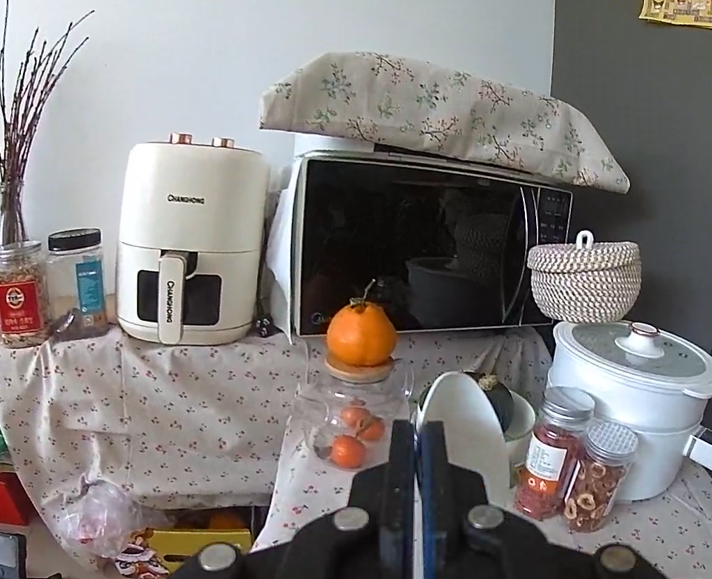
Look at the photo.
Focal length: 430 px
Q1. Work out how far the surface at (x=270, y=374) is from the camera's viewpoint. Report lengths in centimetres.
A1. approximately 62.7 centimeters

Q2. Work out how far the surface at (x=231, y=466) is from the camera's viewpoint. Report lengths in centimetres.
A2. approximately 61.4 centimeters

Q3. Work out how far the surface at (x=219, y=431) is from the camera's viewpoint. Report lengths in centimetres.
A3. approximately 60.4 centimeters

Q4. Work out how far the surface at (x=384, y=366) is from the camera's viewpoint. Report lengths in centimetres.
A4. approximately 49.3 centimeters

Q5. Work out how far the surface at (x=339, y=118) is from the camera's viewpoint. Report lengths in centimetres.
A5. approximately 48.3 centimeters

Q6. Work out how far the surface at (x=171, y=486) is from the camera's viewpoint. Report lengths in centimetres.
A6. approximately 55.9 centimeters

